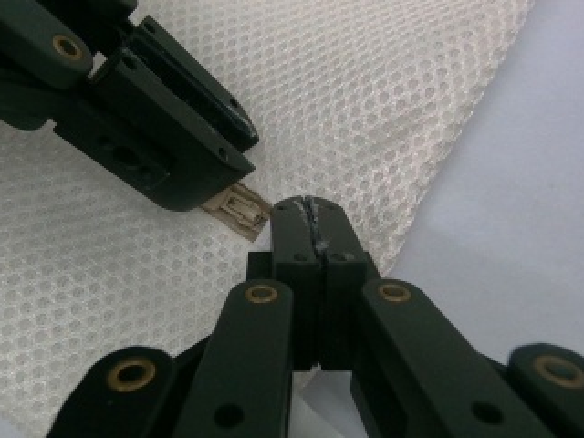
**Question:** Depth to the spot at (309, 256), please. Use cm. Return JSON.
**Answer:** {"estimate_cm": 7.6}

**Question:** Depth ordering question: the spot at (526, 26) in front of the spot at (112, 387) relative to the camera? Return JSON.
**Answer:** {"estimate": false}

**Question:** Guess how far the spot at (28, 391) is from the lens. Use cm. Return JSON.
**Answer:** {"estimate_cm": 9.7}

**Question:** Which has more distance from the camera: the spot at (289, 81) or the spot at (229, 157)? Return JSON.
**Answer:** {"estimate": "spot at (289, 81)"}

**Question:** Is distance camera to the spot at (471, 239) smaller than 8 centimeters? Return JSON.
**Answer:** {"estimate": false}

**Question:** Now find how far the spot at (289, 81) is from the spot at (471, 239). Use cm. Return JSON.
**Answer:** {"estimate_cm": 7.3}

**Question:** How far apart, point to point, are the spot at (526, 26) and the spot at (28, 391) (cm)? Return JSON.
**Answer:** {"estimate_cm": 17.5}

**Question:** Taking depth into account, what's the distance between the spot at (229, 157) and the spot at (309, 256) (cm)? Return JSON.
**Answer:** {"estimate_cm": 3.7}

